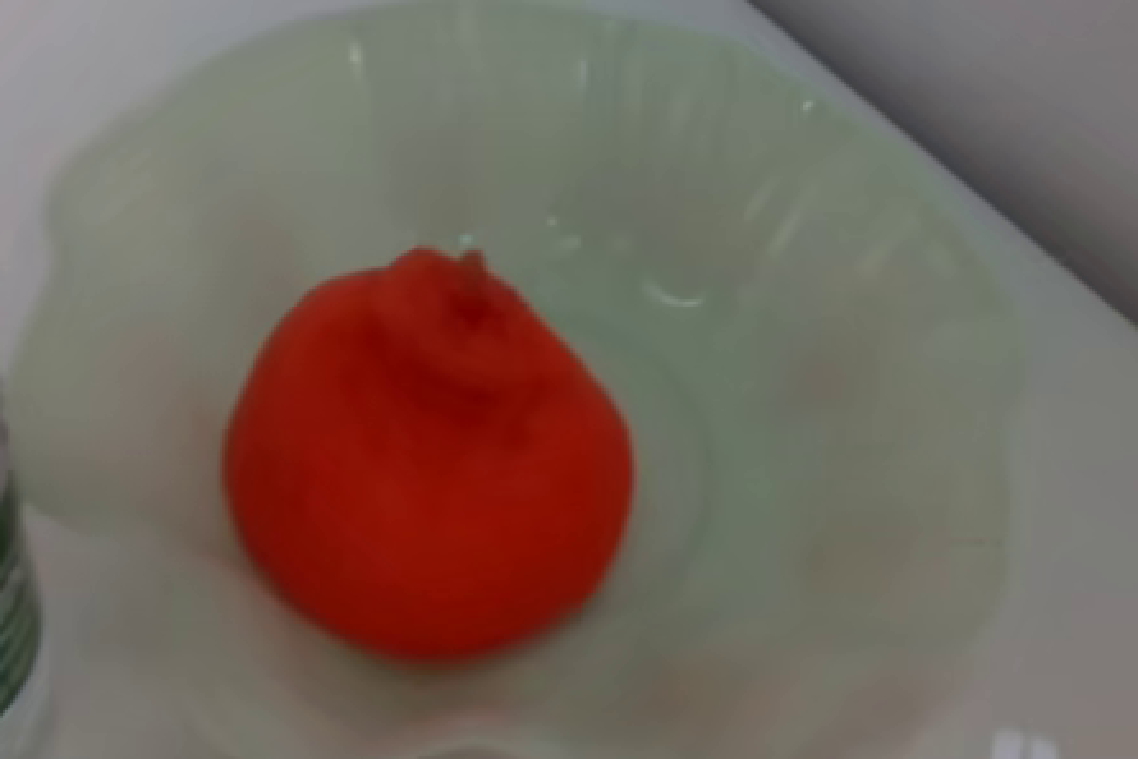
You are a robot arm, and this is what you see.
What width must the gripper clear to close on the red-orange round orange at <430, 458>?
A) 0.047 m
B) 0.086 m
B
